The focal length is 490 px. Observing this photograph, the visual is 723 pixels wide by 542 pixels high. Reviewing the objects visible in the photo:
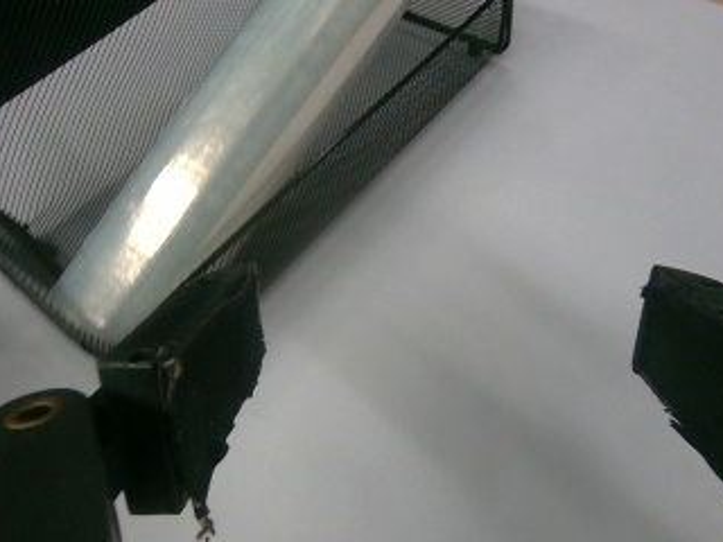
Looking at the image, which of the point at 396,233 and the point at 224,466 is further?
the point at 396,233

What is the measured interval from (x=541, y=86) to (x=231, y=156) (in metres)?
0.212

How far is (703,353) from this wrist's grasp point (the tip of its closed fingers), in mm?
53

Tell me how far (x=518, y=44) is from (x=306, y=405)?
11.22 inches

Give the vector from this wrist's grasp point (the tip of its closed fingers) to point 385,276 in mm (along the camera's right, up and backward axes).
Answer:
(-4, 3, -161)

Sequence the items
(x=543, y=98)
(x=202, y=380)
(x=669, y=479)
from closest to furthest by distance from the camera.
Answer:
(x=202, y=380)
(x=669, y=479)
(x=543, y=98)

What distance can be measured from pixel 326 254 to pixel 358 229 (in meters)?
0.024

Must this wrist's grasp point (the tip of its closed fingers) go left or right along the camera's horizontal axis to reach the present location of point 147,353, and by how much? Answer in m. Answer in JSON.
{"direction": "left", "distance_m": 0.046}

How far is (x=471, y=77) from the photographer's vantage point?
32.2cm

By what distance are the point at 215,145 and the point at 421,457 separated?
0.559 feet

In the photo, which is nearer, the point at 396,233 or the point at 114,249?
the point at 114,249

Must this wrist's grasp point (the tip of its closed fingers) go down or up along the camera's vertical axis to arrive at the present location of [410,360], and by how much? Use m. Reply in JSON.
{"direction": "down", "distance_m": 0.038}

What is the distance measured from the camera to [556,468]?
0.209 meters

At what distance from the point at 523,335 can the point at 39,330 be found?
275mm

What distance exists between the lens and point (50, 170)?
348 millimetres

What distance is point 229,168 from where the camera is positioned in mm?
230

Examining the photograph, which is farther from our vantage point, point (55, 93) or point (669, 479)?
point (55, 93)

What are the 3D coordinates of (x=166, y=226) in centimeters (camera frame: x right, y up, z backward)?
(-8.7, 2.0, -22.8)

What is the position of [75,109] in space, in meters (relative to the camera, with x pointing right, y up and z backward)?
(-0.194, 0.110, -0.348)

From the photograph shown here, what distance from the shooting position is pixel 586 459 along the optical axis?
8.19 inches

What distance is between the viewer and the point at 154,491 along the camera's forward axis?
70 millimetres

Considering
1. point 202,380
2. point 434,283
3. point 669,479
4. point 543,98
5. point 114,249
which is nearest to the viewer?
point 202,380

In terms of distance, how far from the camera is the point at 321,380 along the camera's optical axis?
0.250 m

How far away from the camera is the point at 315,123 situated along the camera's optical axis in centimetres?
24.3

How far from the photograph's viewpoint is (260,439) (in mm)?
242

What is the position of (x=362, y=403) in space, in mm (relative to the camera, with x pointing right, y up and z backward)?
(1, -64, -241)

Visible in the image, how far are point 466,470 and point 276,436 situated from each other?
92 millimetres
